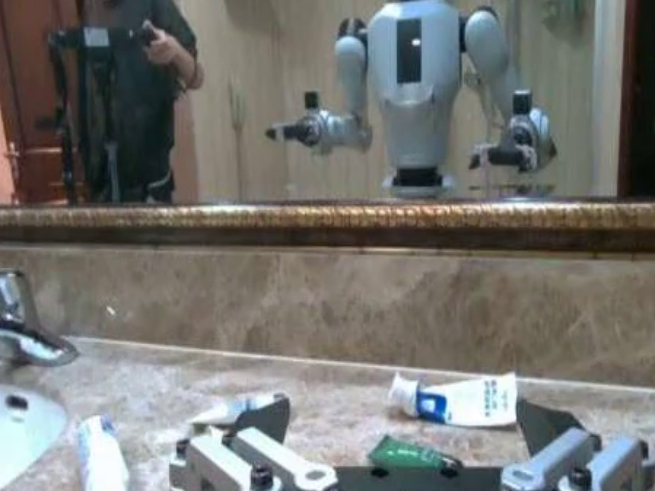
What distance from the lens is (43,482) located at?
539 millimetres

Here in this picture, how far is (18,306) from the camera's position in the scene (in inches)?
31.37

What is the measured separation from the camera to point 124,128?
1.791 m

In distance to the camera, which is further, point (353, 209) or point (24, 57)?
point (24, 57)

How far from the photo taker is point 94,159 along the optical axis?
171.3 centimetres

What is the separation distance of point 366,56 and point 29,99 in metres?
1.700

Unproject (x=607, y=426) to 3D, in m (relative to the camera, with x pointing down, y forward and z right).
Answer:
(0.168, 0.548, 0.347)

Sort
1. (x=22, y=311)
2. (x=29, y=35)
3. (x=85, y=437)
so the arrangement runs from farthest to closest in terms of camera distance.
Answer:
1. (x=29, y=35)
2. (x=22, y=311)
3. (x=85, y=437)

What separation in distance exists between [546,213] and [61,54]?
1608 mm

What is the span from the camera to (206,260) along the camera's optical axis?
29.88 inches

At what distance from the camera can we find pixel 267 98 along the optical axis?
9.790 ft

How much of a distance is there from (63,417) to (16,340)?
197 millimetres

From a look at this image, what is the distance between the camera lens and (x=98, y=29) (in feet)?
5.531

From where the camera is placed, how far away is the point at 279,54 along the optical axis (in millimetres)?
3007

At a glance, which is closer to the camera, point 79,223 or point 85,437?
point 85,437

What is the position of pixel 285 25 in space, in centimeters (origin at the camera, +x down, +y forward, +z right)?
(-100.6, 296.0, -25.1)

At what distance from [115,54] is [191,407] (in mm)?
1391

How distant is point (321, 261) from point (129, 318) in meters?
0.364

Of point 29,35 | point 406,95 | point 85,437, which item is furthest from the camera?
point 29,35

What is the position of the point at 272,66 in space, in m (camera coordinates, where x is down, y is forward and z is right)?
(-0.825, 2.991, -0.333)

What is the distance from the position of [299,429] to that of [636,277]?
476mm

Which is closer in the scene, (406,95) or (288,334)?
(288,334)

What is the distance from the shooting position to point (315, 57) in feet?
9.624
